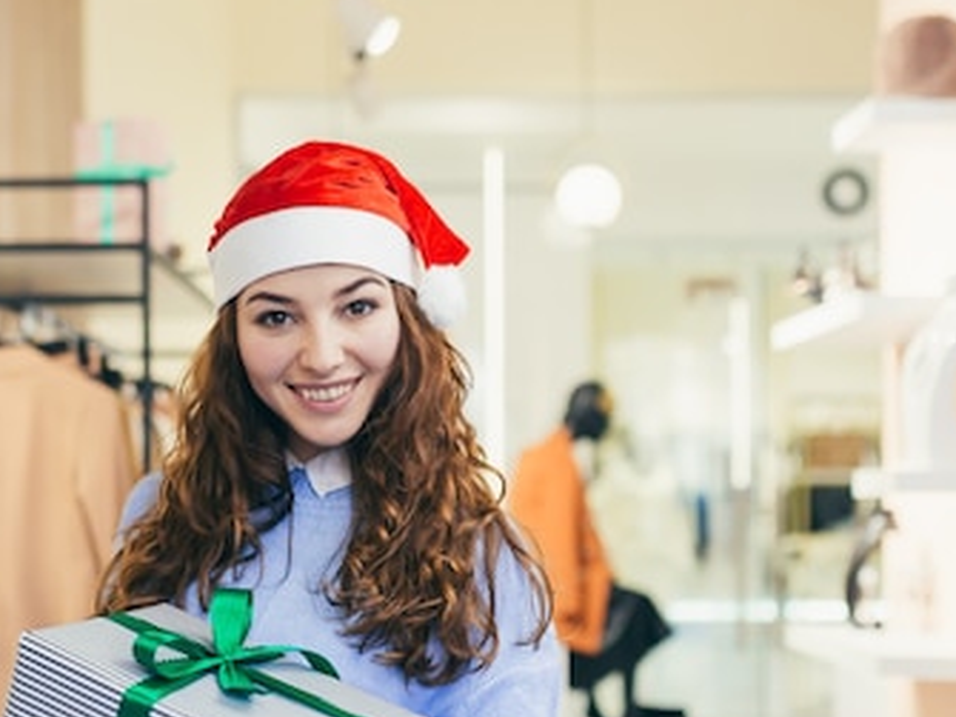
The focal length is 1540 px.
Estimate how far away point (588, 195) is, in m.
4.758
